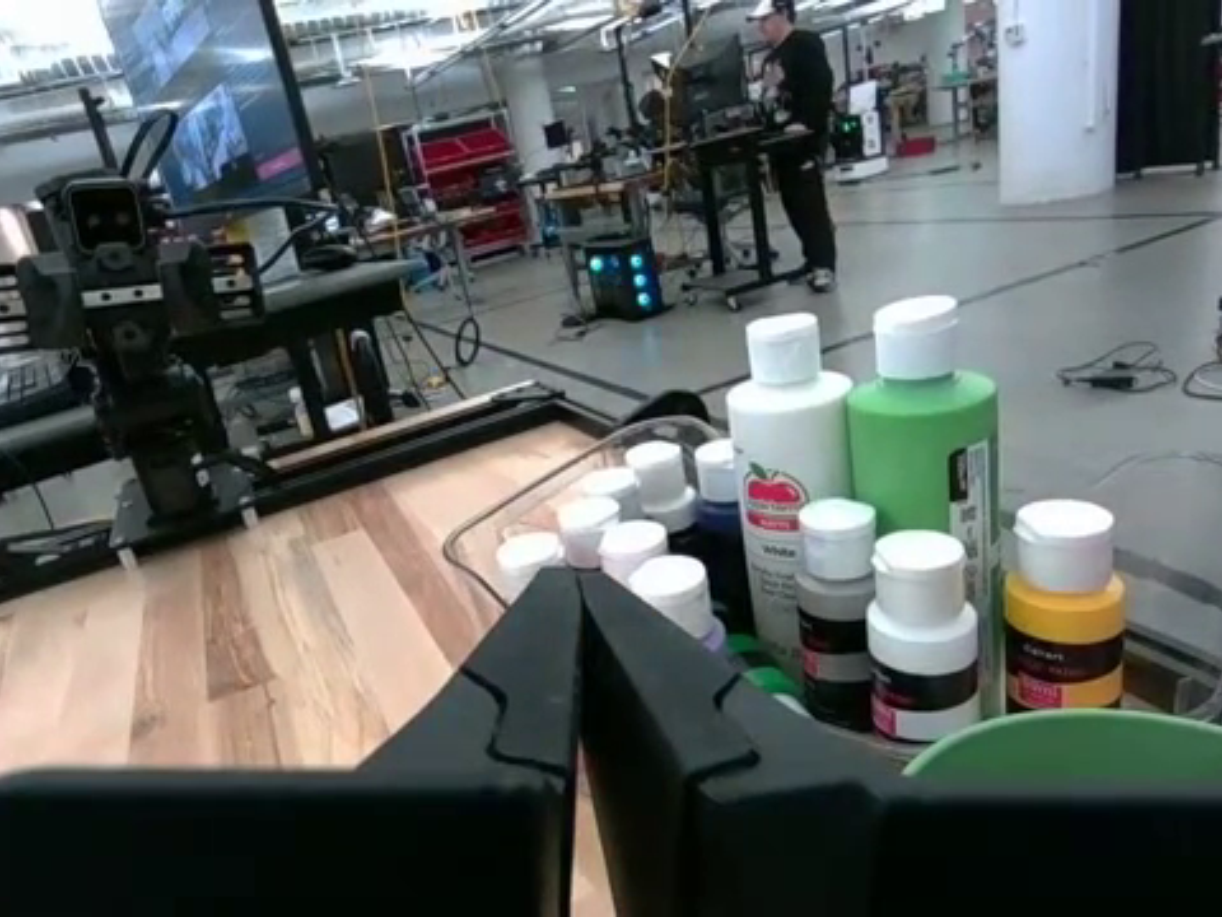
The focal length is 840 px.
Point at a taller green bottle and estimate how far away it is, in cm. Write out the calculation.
Location: (920, 411)
Endpoints: (876, 507), (996, 504)
Size in the image = √((996 - 876)² + (507 - 504)²) = 120 px
Real size ≈ 4.1 cm
Depth = focal length × real size / size in the image = 840 × 4.1 / 120 = 28.7 cm
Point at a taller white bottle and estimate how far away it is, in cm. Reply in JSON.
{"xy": [785, 406], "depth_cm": 32.7}
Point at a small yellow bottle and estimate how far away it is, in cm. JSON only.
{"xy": [1067, 589], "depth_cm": 27.6}
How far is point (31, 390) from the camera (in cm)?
120.0
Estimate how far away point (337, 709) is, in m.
0.447
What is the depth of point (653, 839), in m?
0.070
